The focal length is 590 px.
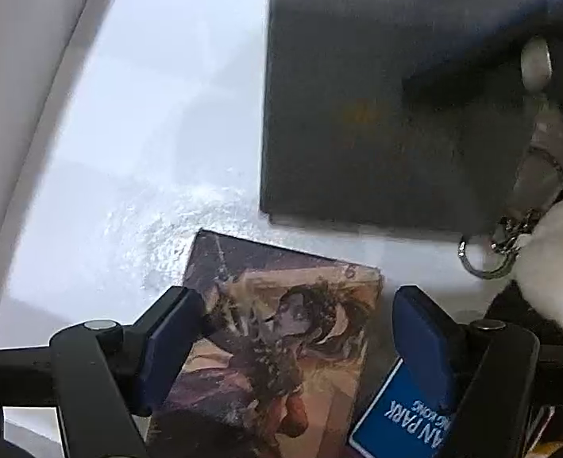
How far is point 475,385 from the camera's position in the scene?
8.3 cm

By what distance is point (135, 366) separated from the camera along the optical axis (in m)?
0.102

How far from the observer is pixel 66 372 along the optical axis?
0.088 meters

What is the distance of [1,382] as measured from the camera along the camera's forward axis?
89mm

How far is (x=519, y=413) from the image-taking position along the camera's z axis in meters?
0.075

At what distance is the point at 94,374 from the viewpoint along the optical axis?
8.8 cm
